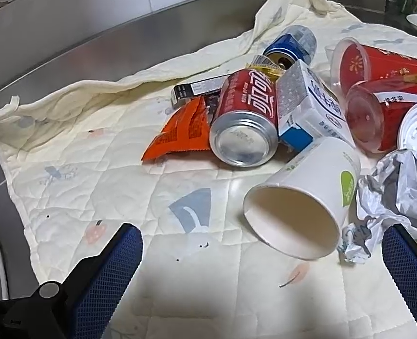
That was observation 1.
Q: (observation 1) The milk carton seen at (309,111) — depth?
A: Along the camera's viewing axis, the milk carton seen at (309,111) is 23 centimetres out.
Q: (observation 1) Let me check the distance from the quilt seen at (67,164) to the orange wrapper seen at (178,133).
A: The distance separating the quilt seen at (67,164) and the orange wrapper seen at (178,133) is roughly 16 centimetres.
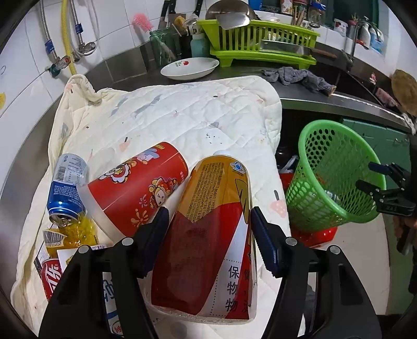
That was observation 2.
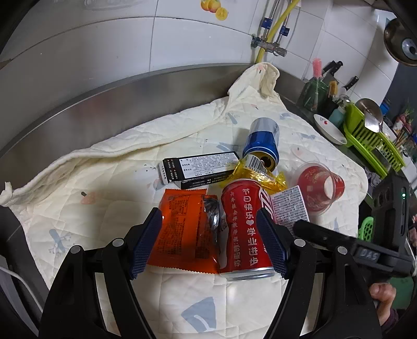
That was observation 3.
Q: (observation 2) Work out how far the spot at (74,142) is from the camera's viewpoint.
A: The spot at (74,142) appears at a camera distance of 30 centimetres.
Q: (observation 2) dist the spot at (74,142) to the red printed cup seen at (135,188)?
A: The 3D distance between the spot at (74,142) and the red printed cup seen at (135,188) comes to 33 centimetres.
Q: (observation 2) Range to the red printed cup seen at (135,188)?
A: The distance from the camera to the red printed cup seen at (135,188) is 14 centimetres.
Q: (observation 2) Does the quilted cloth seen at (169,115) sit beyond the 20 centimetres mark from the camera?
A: yes
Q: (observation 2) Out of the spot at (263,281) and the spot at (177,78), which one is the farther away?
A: Depth comparison of the spot at (263,281) and the spot at (177,78): the farther is the spot at (177,78).
